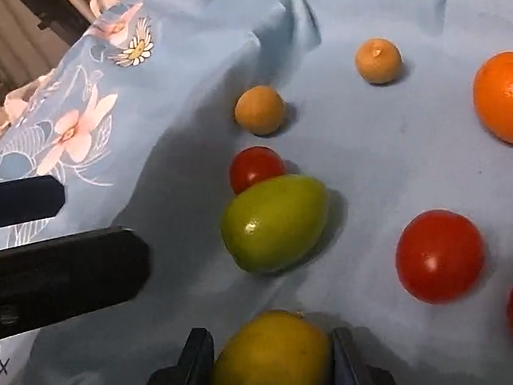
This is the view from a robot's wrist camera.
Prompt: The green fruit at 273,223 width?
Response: 1.6 inches

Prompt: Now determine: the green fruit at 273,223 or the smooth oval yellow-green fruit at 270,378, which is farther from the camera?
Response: The green fruit

